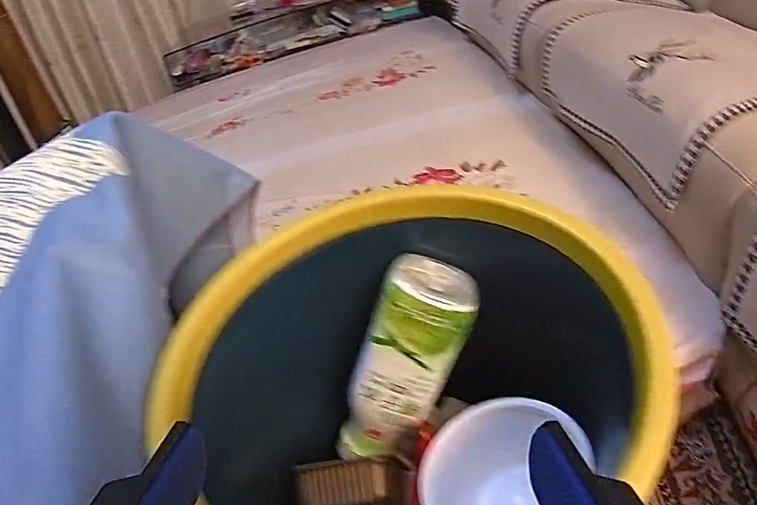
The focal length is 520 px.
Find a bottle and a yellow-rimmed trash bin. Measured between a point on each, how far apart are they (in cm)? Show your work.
Bottle: pixel (429, 299), depth ≈ 27.3 cm
Yellow-rimmed trash bin: pixel (260, 356), depth ≈ 29.7 cm
Difference in the image plane ≈ 10.0 cm
Depth difference = 29.7 − 27.3 = 2.4 cm
Total distance = √(difference in the image plane² + depth difference²) = √(10.0² + 2.4²) = 10.3 cm
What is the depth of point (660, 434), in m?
0.16
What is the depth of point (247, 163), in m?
1.44
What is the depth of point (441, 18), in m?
2.04
